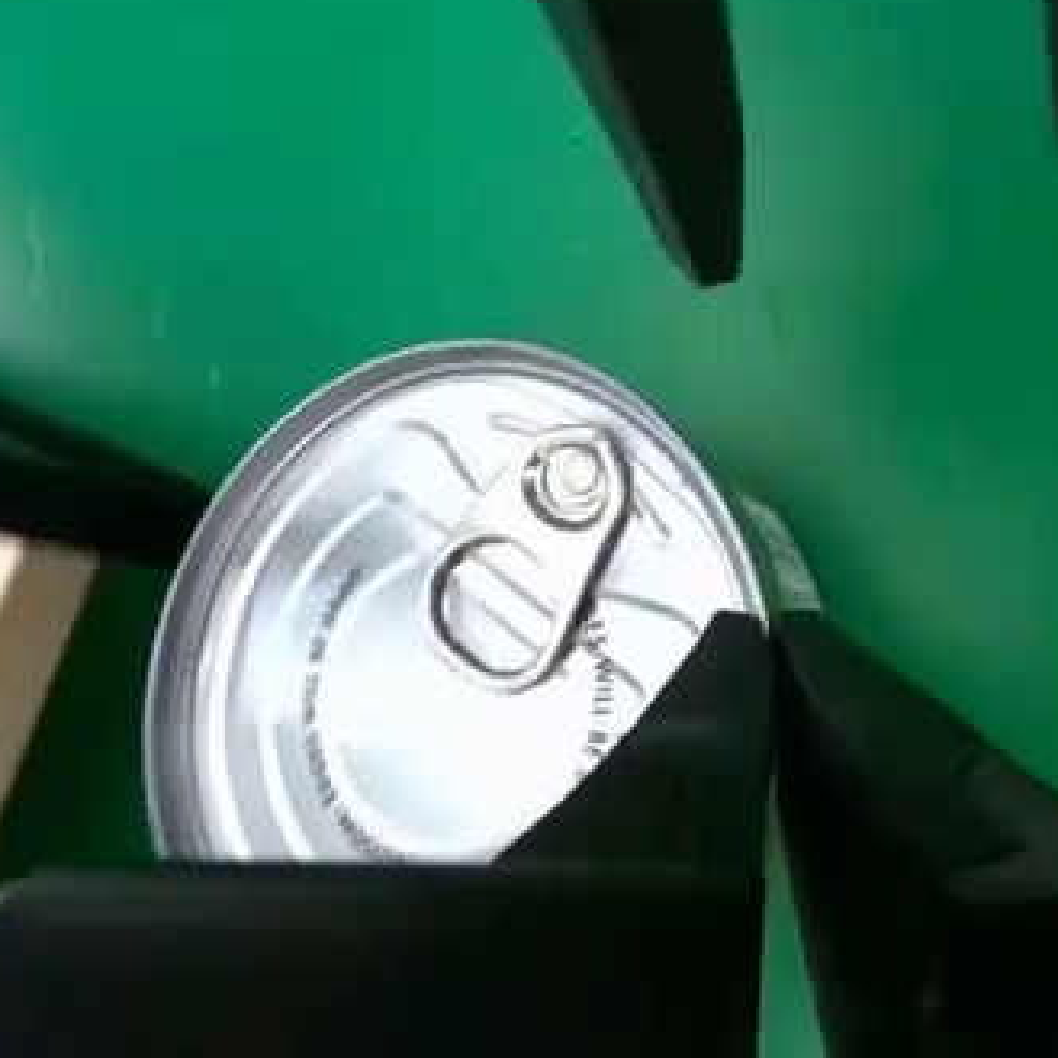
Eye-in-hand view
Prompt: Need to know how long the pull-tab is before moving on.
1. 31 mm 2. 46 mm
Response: 1. 31 mm

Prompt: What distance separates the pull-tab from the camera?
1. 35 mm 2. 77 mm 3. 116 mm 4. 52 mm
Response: 3. 116 mm

